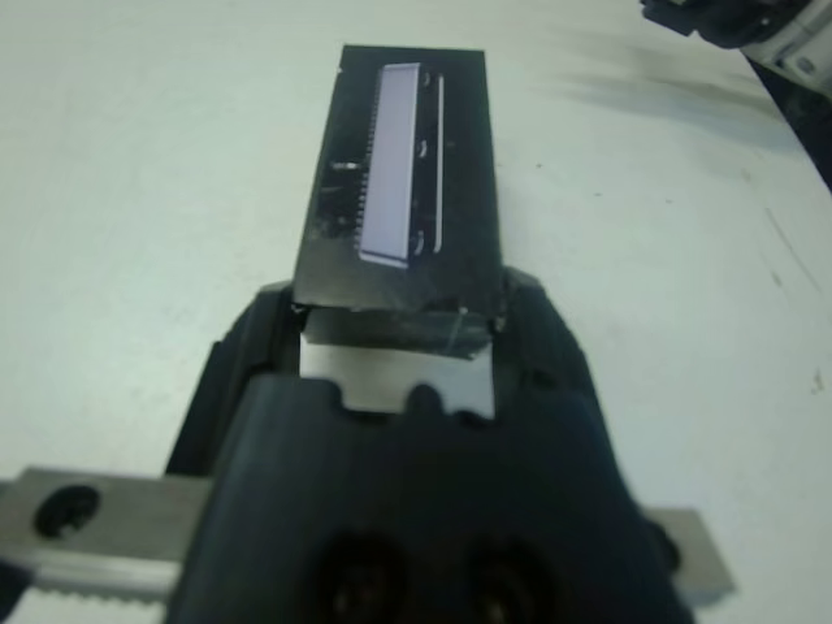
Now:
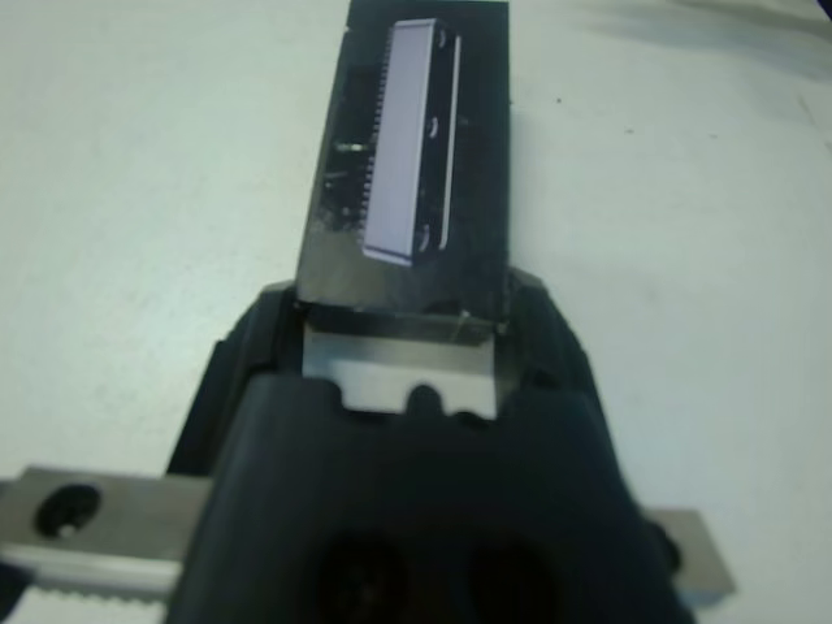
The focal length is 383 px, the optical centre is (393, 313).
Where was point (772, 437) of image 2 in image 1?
[692, 424]
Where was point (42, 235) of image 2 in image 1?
[81, 230]
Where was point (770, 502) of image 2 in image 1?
[689, 477]
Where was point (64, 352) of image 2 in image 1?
[95, 326]
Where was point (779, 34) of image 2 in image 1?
[719, 104]
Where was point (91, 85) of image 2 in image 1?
[131, 111]
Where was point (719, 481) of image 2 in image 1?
[645, 456]
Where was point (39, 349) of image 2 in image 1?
[73, 322]
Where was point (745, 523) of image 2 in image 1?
[667, 492]
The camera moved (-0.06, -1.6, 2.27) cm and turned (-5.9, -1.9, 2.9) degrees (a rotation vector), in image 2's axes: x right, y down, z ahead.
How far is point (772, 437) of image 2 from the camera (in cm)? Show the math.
Match in image 1: (692, 424)
Lens distortion: too large to triangulate
Depth: about 10.6 cm
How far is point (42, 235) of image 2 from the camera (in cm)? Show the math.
Match in image 1: (81, 230)
Lens distortion: small
Corrected for the turn = (81, 230) rotated by (5.9, 1.9, -2.9) degrees = (89, 206)
Parallax in x = 89 - 42 = 47 px
Pixels from centre = 89 - 393 = -304 px
Depth = (focal length * move right - pixels from centre * move ahead) / parallax = (383 * (-0.06) - (-304) * 2.27) / 47 = (-22.98 - (-690.08)) / 47 = 667.1 / 47 = 14.2 cm
